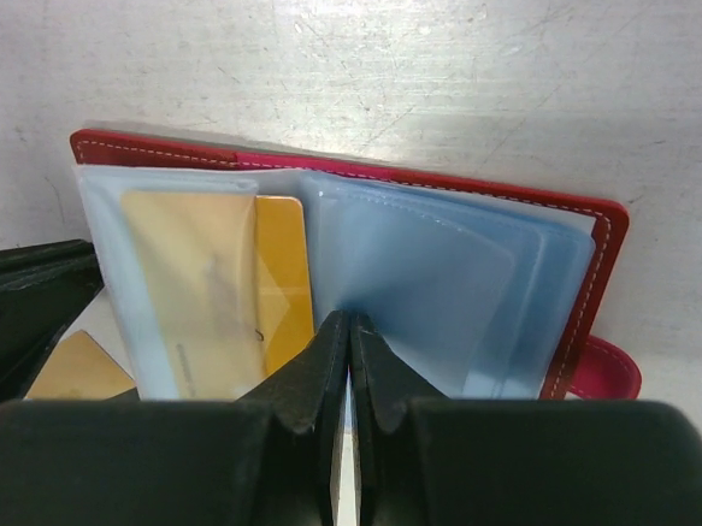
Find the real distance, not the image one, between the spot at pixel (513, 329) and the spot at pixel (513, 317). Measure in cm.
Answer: 0.4 cm.
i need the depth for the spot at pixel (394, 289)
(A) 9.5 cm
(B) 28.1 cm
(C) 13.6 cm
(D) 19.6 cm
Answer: (C) 13.6 cm
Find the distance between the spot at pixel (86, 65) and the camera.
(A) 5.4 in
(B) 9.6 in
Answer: (A) 5.4 in
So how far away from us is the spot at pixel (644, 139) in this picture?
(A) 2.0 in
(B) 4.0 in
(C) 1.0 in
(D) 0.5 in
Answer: (B) 4.0 in
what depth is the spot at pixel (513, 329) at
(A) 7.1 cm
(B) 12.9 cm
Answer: (B) 12.9 cm
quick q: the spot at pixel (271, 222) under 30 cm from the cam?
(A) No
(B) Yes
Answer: (B) Yes
